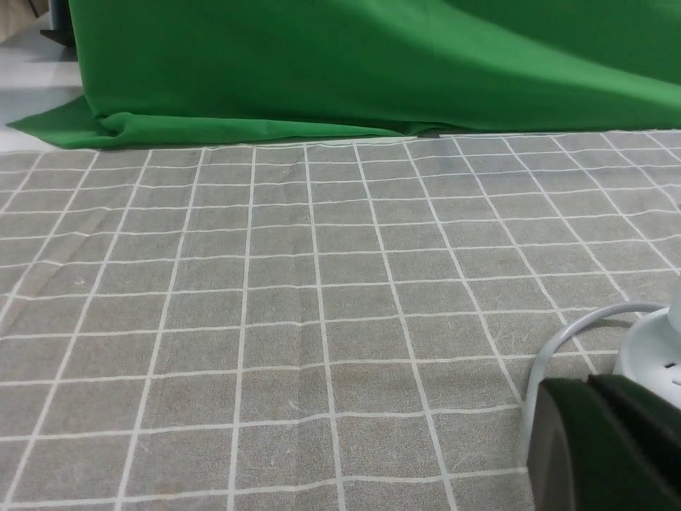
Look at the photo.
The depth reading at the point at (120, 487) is 11.6 inches.
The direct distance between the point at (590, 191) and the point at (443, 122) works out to 6.3 inches.
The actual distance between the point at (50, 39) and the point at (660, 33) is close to 30.6 inches.
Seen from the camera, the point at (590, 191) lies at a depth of 20.9 inches.
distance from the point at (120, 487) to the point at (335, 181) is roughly 12.8 inches
